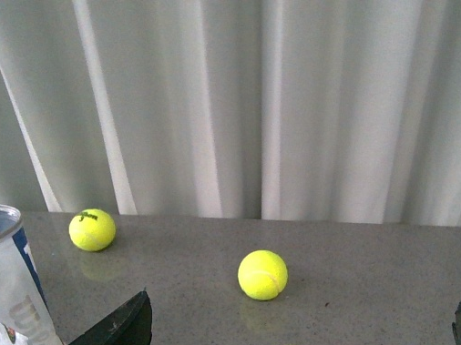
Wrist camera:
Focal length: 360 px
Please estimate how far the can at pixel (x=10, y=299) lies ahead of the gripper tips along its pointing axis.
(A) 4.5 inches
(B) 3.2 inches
A

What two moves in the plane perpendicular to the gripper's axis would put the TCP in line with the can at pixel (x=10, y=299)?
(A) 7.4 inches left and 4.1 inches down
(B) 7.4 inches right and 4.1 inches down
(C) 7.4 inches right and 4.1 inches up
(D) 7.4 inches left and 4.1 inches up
A

